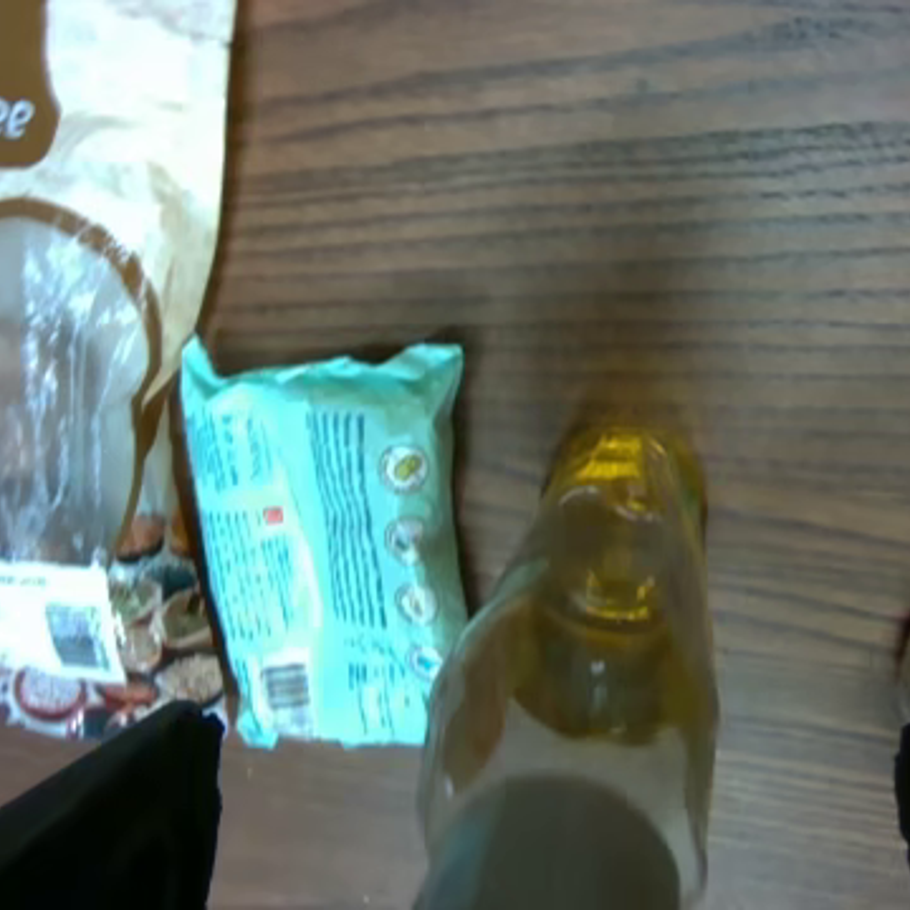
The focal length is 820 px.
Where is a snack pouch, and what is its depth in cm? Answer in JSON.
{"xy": [319, 441], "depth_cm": 21.0}
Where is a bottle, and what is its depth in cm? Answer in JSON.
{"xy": [572, 711], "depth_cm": 10.6}
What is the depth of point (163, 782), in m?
0.08
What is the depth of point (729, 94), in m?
0.21
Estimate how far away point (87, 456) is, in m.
0.22
